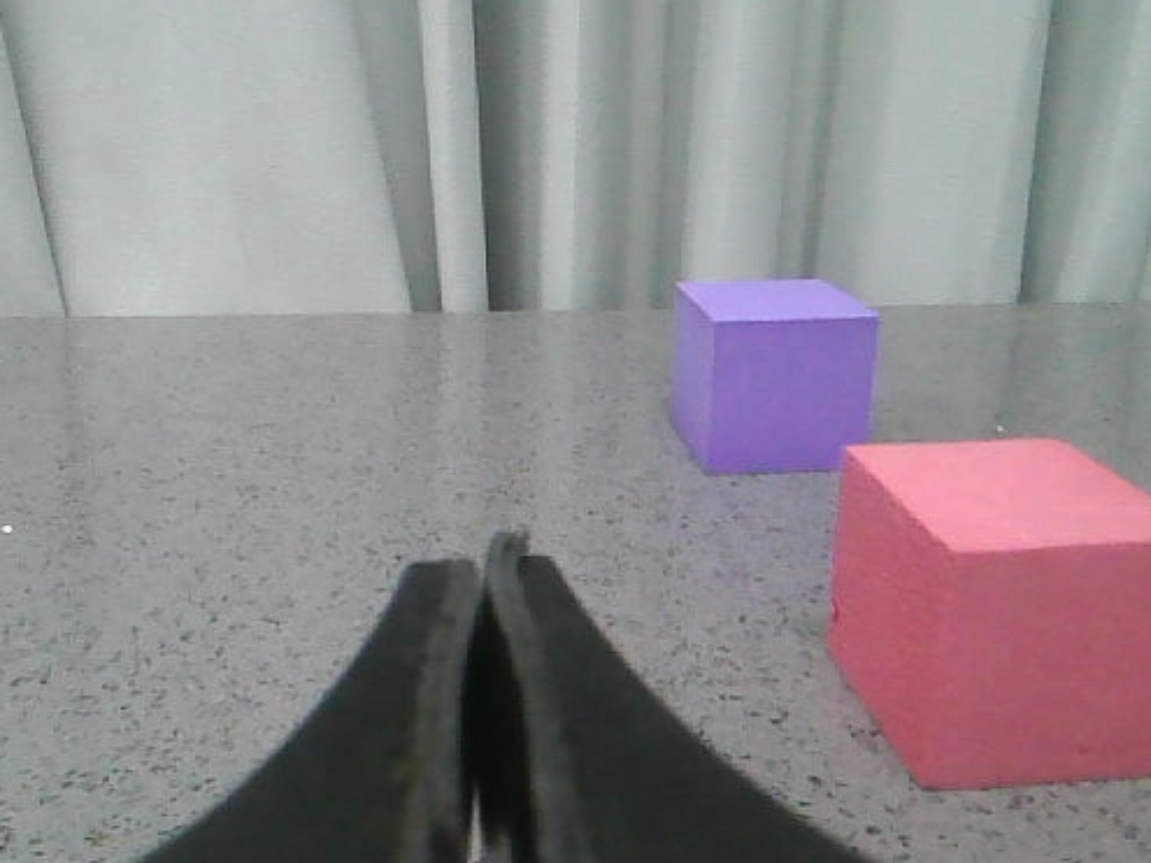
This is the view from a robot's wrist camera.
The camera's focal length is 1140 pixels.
Q1. Imagine arms parked at each side of the frame. Which arm, left or right, would need to stretch more to reach the pink block at 1019,594?
A1. left

Q2. Which side, right or left, should the arm veer to avoid clipping the purple cube at 777,357?
A2. left

Q3. If a depth map placed the pink block at 1019,594 at the distance where the purple cube at 777,357 really is, would the mapped distance for the pink block at 1019,594 be too low or too high?
A3. too high

Q4. Turning the image 90 degrees clockwise, in which half would the purple cube at 777,357 land, bottom or top?
A4. bottom

